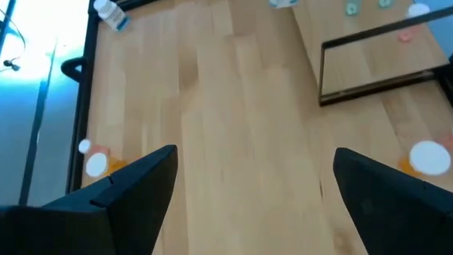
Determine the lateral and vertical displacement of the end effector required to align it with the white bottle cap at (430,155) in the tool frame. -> Right 9.8 inches; down 4.3 inches
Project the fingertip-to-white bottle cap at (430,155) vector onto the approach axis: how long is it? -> 8.0 inches
